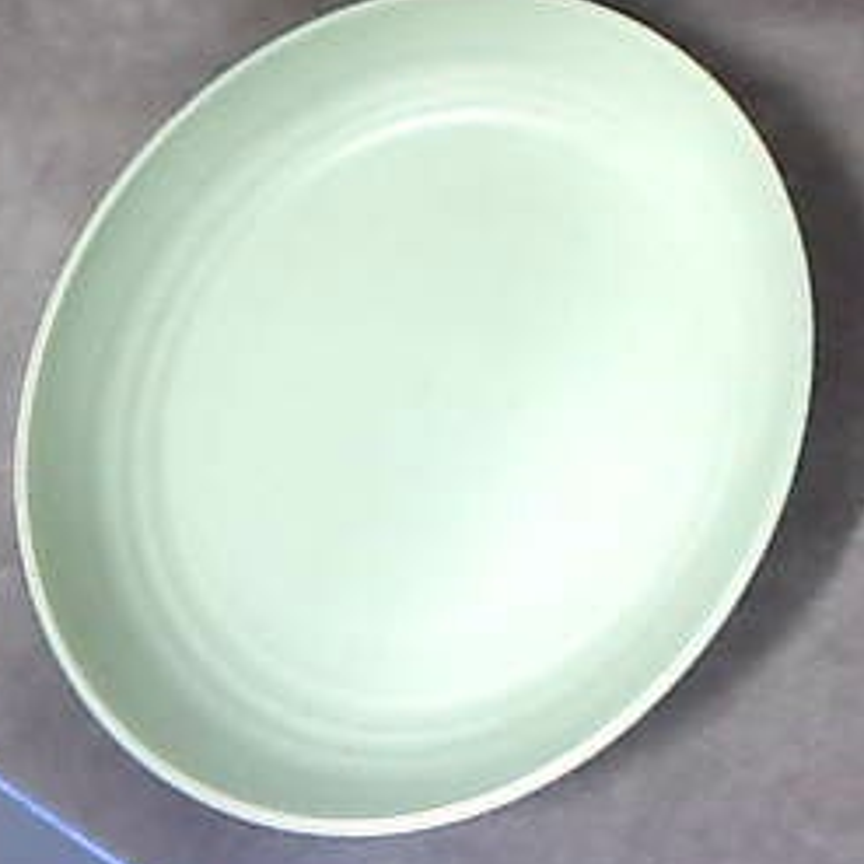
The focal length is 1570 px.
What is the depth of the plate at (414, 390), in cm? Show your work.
Real span ≈ 19.6 cm
Edges: (103, 724), (731, 95)
Span in pixels = √((731 − 103)² + (724 − 95)²) = 889 px
Distance = focal length × real span / span in pixels = 1570 × 19.6 / 889 = 34.6 cm
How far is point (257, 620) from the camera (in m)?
0.368
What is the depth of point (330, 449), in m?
0.375
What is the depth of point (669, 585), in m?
0.326
